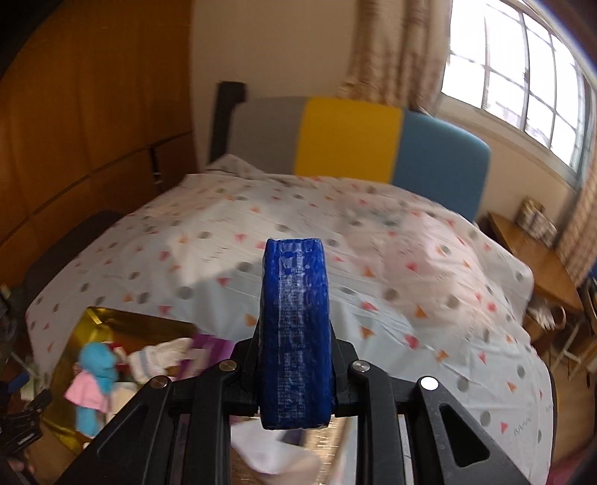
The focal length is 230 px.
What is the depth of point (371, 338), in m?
0.370
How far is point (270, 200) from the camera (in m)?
0.688
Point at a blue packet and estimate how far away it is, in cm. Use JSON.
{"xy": [295, 284], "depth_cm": 8.6}
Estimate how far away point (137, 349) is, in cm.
32.2
